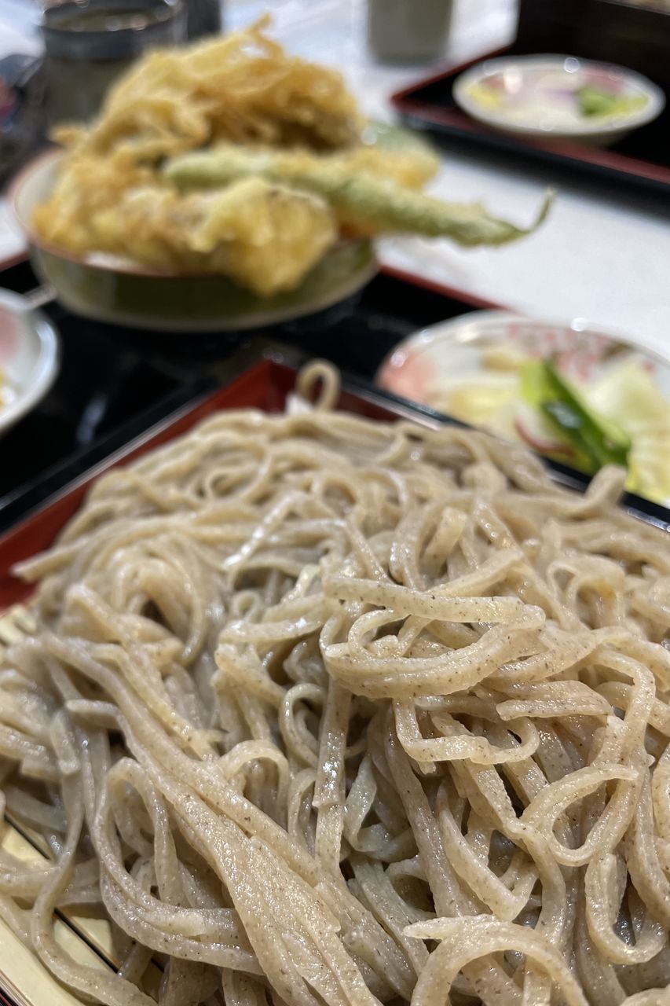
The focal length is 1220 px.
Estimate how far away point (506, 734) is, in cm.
32.8
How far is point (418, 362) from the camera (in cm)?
47.6
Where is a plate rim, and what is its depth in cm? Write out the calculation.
Position in the image: (561, 130)
Edge pixels: (452, 89), (664, 106)
Apparent span = sqrt((664 - 452)**2 + (106 - 89)**2) = 213 px
Real span ~ 11.0 cm
Distance from the camera = focal length * real span / apparent span = 1220 * 11.0 / 213 = 63.0 cm
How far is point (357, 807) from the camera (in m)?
0.330
